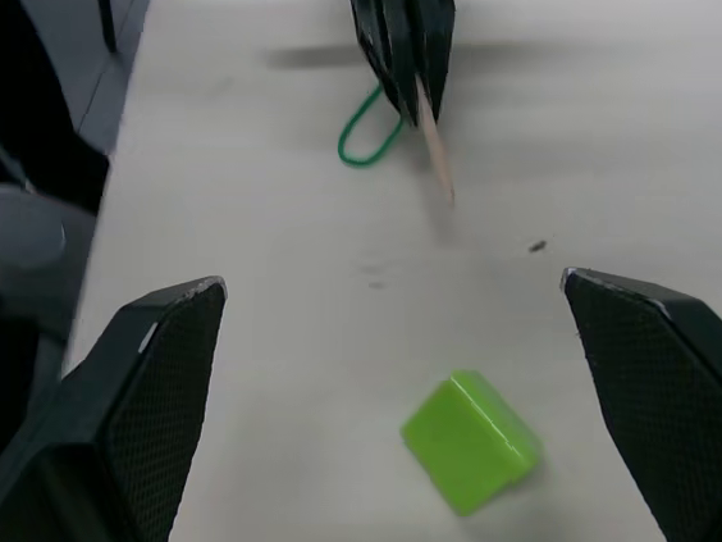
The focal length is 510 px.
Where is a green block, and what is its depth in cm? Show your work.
Pixel: (469, 440)
Endpoints: (427, 473), (509, 407)
Size in pixels = sqrt((509 - 427)^2 + (473 - 407)^2) = 105 px
Actual size ≈ 2.9 cm
Depth = focal length * actual size / size in pixels = 510 * 2.9 / 105 = 14.1 cm
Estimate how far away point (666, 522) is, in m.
0.072
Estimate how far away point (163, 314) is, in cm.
7.2
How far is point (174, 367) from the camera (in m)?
0.074
